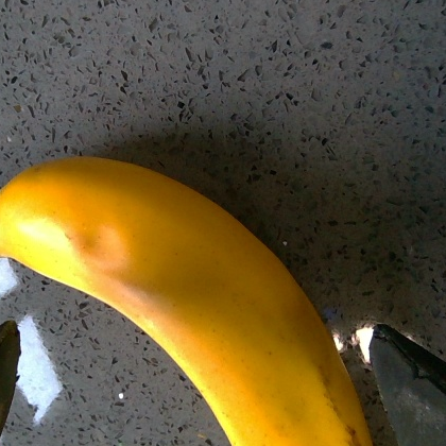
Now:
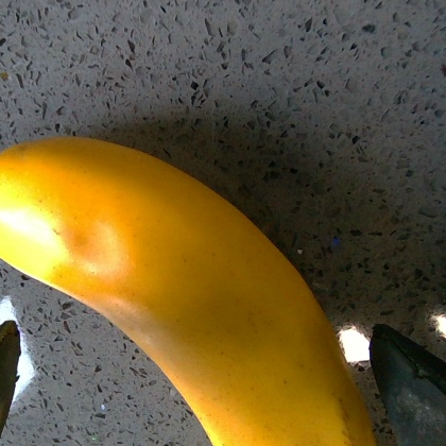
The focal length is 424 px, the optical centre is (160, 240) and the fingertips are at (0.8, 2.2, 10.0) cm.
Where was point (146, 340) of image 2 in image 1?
[150, 325]
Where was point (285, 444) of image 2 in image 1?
[275, 408]
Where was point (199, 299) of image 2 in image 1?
[190, 286]
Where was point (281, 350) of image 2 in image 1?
[264, 326]
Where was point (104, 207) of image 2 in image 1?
[107, 214]
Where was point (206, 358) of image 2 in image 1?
[201, 336]
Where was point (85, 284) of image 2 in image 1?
[95, 280]
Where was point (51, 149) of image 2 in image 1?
[60, 168]
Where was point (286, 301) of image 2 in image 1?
[266, 284]
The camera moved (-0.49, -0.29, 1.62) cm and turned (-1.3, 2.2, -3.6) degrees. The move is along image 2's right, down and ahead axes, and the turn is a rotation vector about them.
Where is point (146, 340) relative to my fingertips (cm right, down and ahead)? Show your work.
Match in image 1: (150, 325)
Lens distortion: small
With the camera's turn undone = (150, 325) rotated by (1.3, -2.2, 3.6) degrees = (129, 314)
Parallax in y = 314 - 340 = -26 px
Pixels from centre = 314 - 240 = 74 px
Depth = (focal length * move down - pixels from centre * move ahead) / parallax = (424 * (-0.29) - 74 * 1.62) / (-26) = (-122.96 - 119.88) / (-26) = -242.84 / (-26) = 9.3 cm
Right of the camera = (x - centre x) * depth / focal length = (146 - 160) * 9.3 / 424 = -0.3 cm
Down from the camera = (y - centre y) * depth / focal length = (340 - 240) * 9.3 / 424 = 2.2 cm
From the fingertips = (right, down, depth) - fingertips = (-0.3, 2.2, 9.3) - (0.8, 2.2, 10.0) = (-1.1, 0.0, -0.7) cm
Between the fingers? yes
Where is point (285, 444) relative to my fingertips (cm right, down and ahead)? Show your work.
Match in image 1: (275, 408)
Lens distortion: small
With the camera's turn undone = (275, 408) rotated by (1.3, -2.2, 3.6) degrees = (247, 402)
Parallax in y = 402 - 444 = -42 px
Pixels from centre = 402 - 240 = 162 px
Depth = (focal length * move down - pixels from centre * move ahead) / parallax = (424 * (-0.29) - 162 * 1.62) / (-42) = (-122.96 - 262.44) / (-42) = -385.4 / (-42) = 9.2 cm
Right of the camera = (x - centre x) * depth / focal length = (285 - 160) * 9.2 / 424 = 2.7 cm
Down from the camera = (y - centre y) * depth / focal length = (444 - 240) * 9.2 / 424 = 4.4 cm
From the fingertips = (right, down, depth) - fingertips = (2.7, 4.4, 9.2) - (0.8, 2.2, 10.0) = (1.9, 2.2, -0.8) cm
Between the fingers? maybe
